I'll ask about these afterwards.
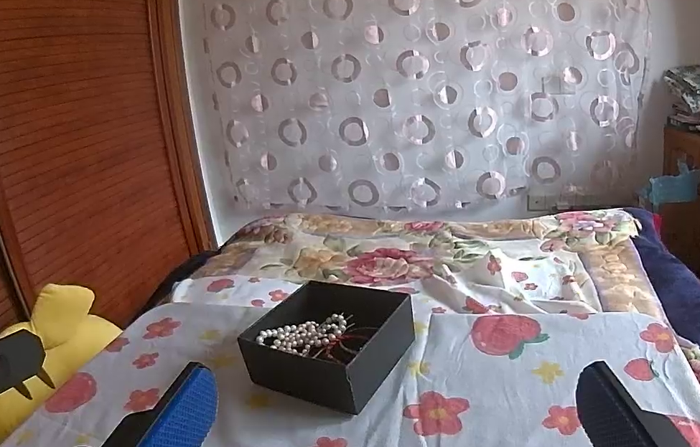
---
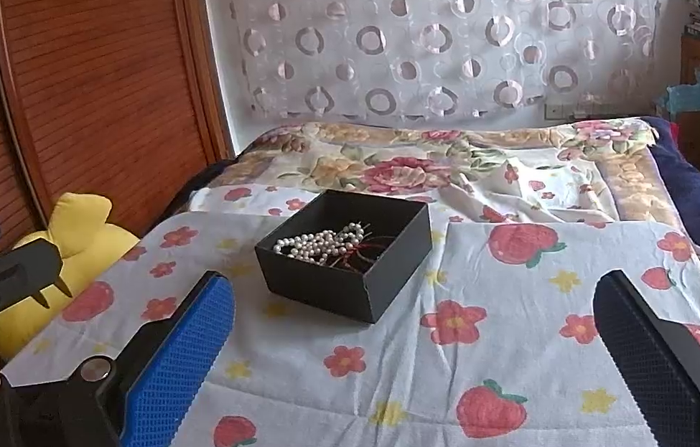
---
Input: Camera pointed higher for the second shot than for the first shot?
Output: no
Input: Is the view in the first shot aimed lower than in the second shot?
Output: no
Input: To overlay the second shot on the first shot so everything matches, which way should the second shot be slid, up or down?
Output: down
